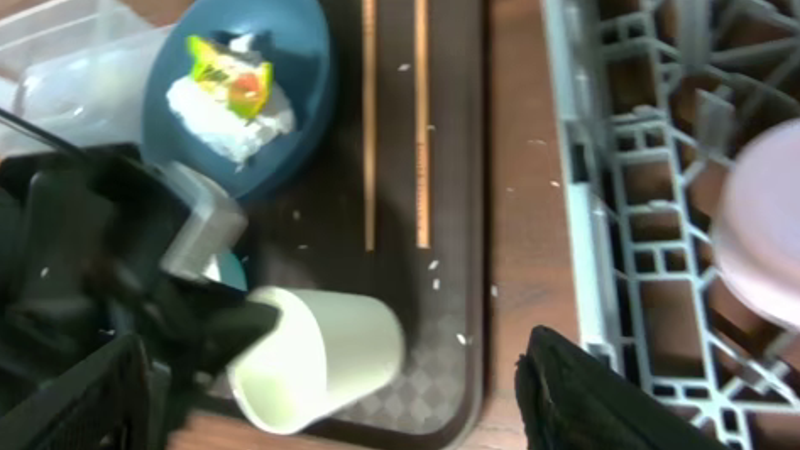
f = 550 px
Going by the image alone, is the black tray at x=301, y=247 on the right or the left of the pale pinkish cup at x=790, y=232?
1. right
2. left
2
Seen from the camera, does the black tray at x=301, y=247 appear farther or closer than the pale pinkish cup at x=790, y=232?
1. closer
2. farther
2
